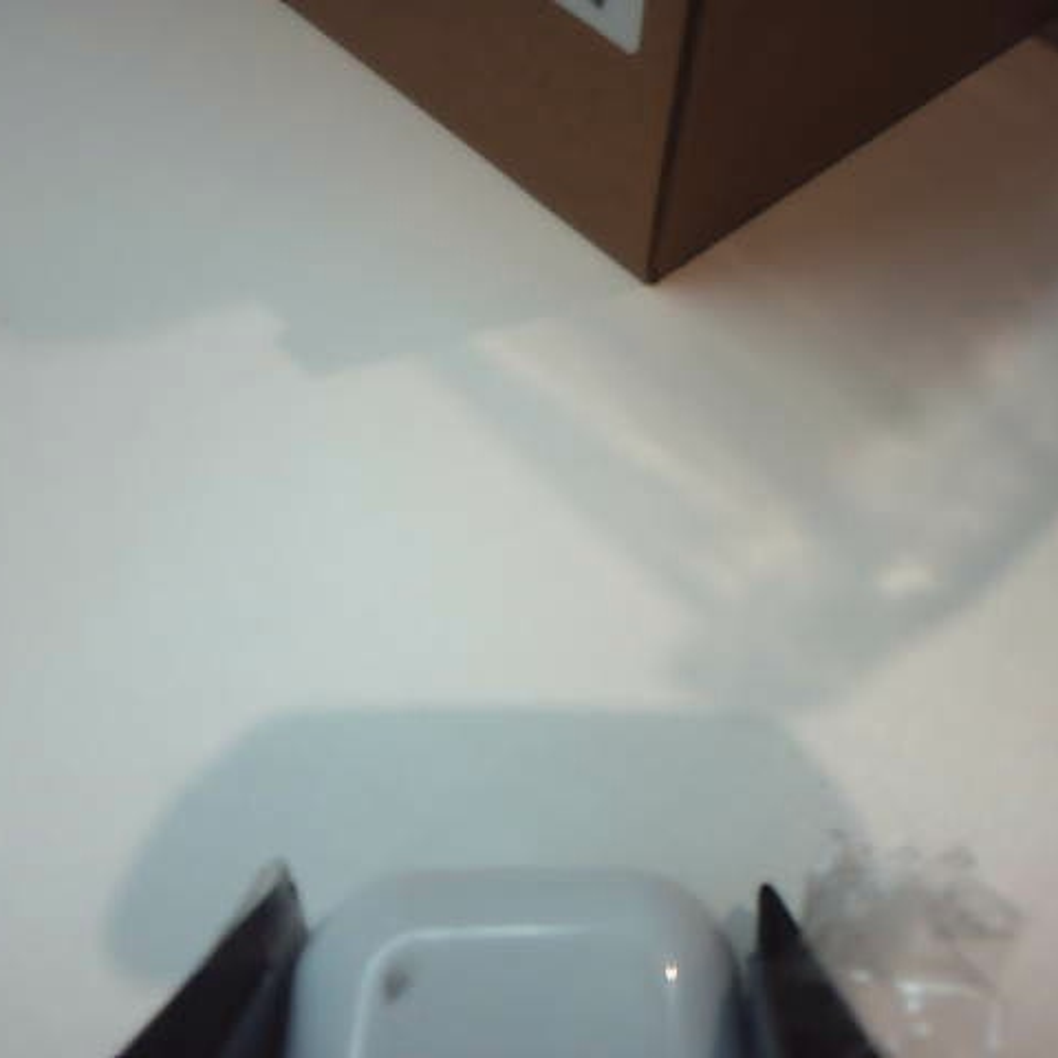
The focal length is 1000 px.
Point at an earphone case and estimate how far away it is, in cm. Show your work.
Position in the image: (514, 966)
Opposite edges: (298, 962), (737, 962)
Span in the image = 737 − 298 = 439 px
Physical span ≈ 3.7 cm
Depth = focal length × physical span ÷ span in the image = 1000 × 3.7 ÷ 439 = 8.4 cm
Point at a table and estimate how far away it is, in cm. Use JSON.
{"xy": [298, 549], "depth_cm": 13.1}
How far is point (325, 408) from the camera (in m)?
0.143
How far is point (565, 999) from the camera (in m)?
0.087
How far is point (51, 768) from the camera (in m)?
0.114
